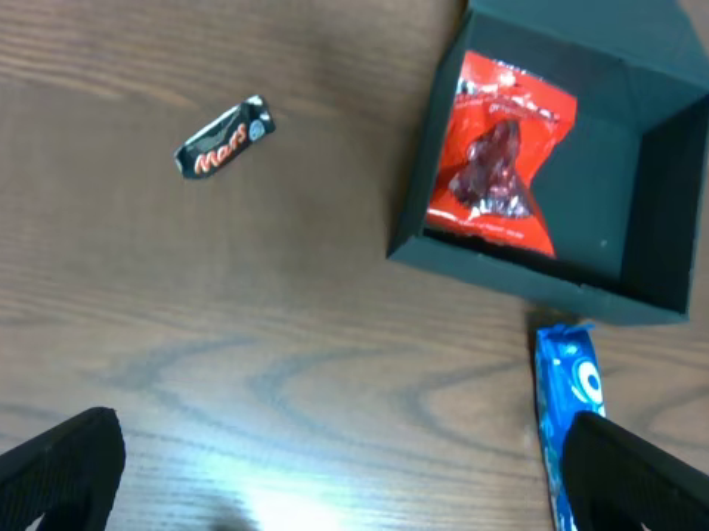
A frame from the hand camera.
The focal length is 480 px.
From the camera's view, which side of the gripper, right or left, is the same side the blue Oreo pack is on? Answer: right
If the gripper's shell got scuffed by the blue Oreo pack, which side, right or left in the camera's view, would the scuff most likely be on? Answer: right
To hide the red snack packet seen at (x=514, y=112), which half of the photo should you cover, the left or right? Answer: right
